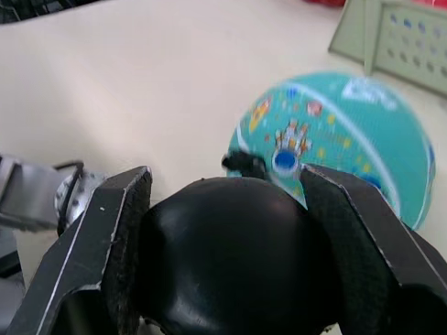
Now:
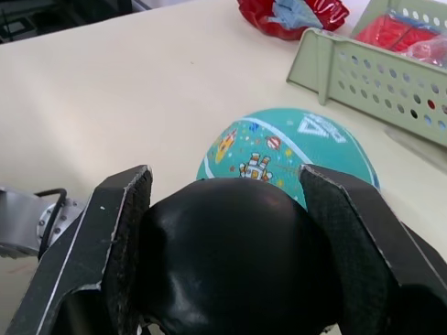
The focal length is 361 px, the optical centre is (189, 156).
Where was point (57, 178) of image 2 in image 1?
[87, 149]
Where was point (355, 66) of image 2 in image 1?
[408, 31]
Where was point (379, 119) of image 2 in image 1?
[433, 90]
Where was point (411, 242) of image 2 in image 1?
on the gripper
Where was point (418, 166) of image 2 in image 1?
out of view
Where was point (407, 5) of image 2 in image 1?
out of view
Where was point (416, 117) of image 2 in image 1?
out of view
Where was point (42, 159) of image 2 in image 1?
[73, 131]
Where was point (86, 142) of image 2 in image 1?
[117, 114]
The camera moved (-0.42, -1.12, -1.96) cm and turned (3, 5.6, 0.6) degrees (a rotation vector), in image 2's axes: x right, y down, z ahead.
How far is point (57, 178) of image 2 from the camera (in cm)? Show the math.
Same point in image 1: (87, 149)
Lens distortion: small
Corrected for the turn = (87, 149) rotated by (-3, -5.6, -0.6) degrees = (48, 169)
Disparity in x = 48 - 57 = -9 px, too small to triangulate
Depth ~ 47.2 cm
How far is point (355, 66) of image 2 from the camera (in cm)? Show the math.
Same point in image 1: (408, 31)
Lens distortion: too large to triangulate
Depth ~ 52.5 cm
